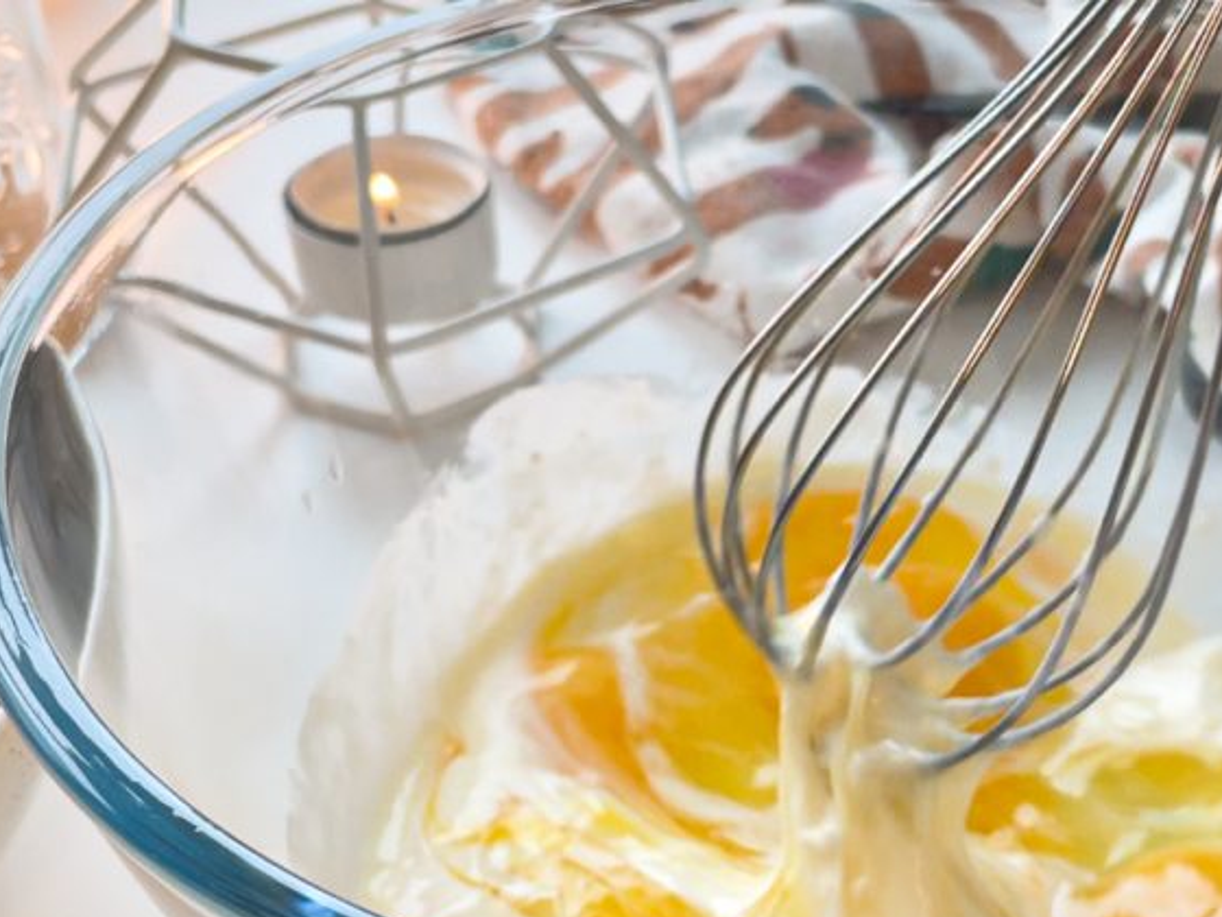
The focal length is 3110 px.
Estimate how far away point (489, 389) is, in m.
0.55
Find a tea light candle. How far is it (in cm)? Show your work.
Location: (402, 225)
Opposite edges: (291, 217), (498, 241)
Span in the image = √((498 - 291)² + (241 - 217)²) = 208 px
Physical span ≈ 3.8 cm
Distance from the camera = focal length × physical span / span in the image = 3110 × 3.8 / 208 = 56.8 cm
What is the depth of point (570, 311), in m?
0.56
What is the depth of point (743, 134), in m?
0.56
